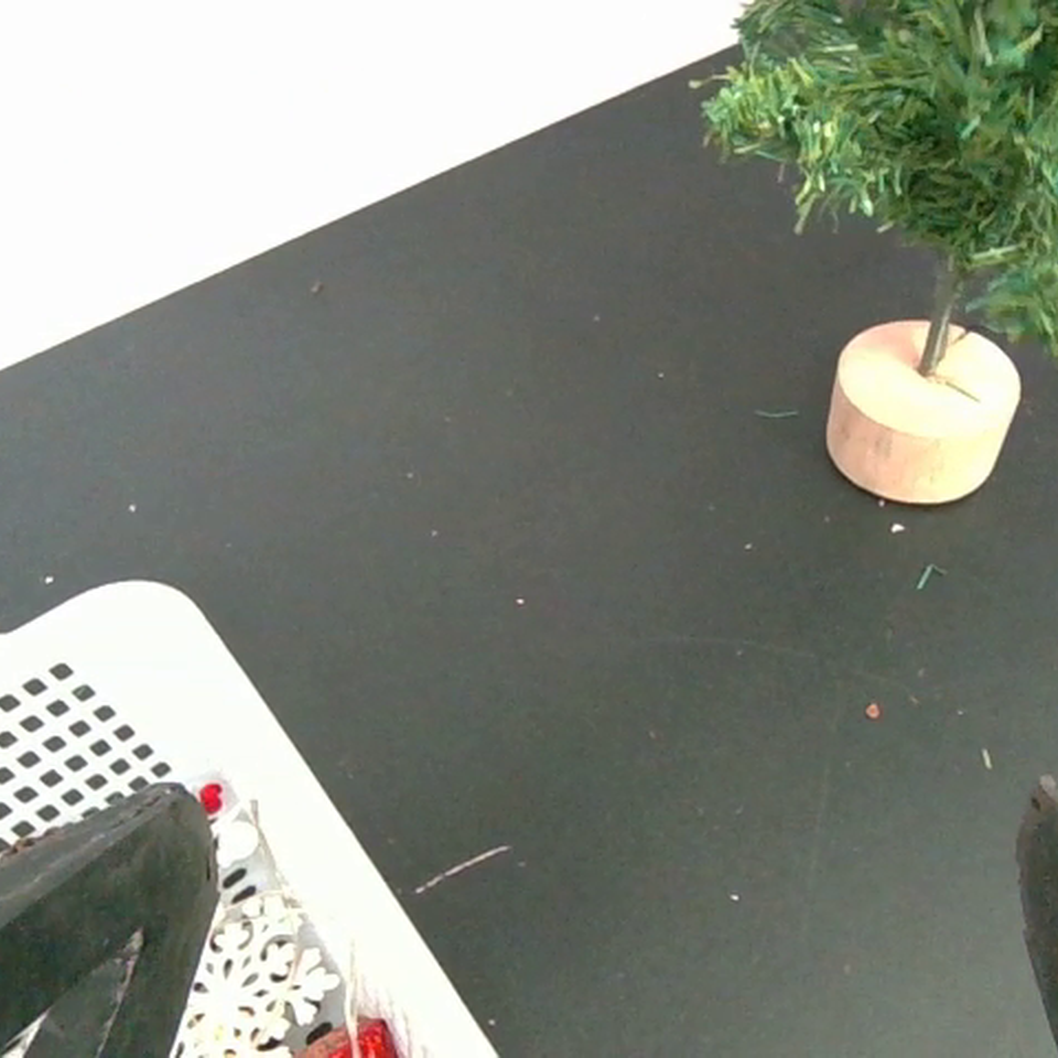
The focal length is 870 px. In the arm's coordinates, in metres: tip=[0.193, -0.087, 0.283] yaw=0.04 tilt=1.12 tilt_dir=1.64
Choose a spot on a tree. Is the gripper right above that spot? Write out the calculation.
Tree: pixel (955, 122)
Where the gripper would land: below the image
Gap right in the image ~ 0.105 m
Gap up in the image ~ 0.247 m
Image right, in the arm's axes = (cos(yaw), sin(yaw)) = (cos(0.04), sin(0.04)) = (0.999, 0.040)
Image up, in the arm's axes = (-sin(yaw), cos(yaw)) = (-0.040, 0.999)
Move = gap right * image right + gap up * image up = 0.105 * (0.999, 0.040) + 0.247 * (-0.040, 0.999) = (0.095, 0.251) m
New position = tip + move = (0.193, -0.087) + (0.095, 0.251) = (0.288, 0.164) m
Length of the move = sqrt(0.095**2 + 0.251**2) = 0.268 m
Lined up (within 0.02 m)? 0.268 >= 0.02, so no
